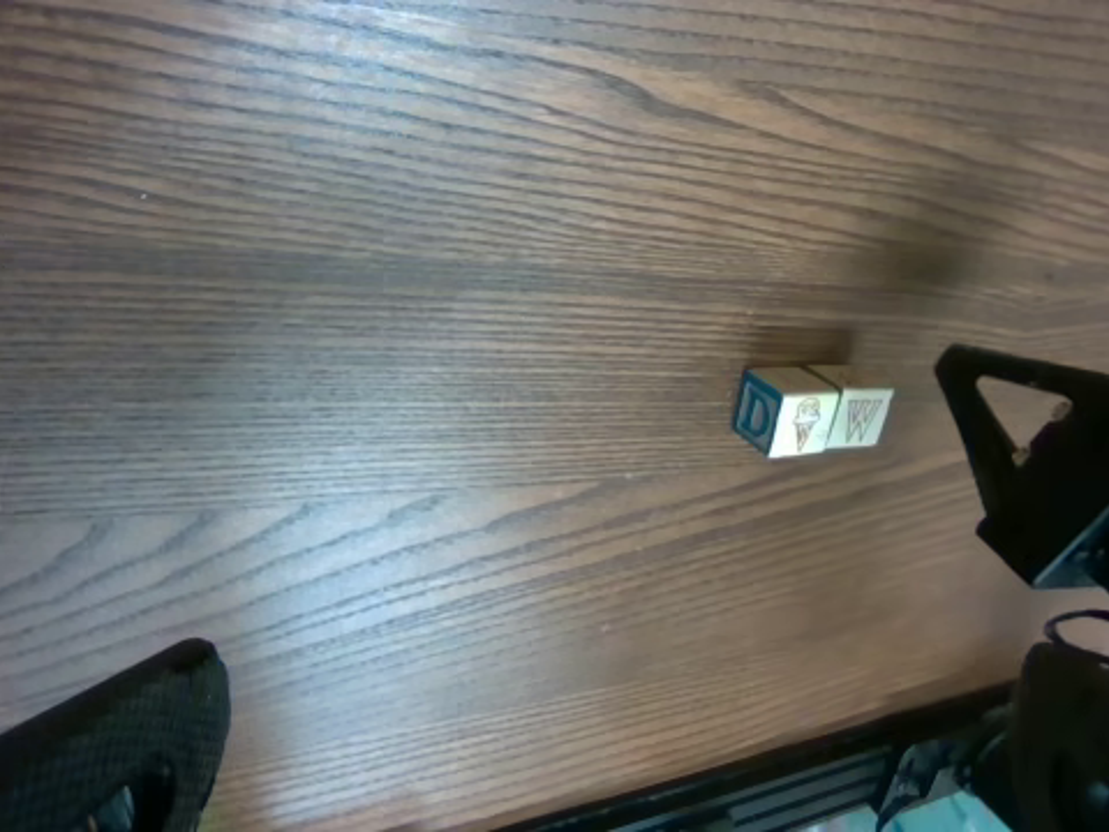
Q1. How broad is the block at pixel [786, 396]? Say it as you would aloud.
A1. Forty-one millimetres.

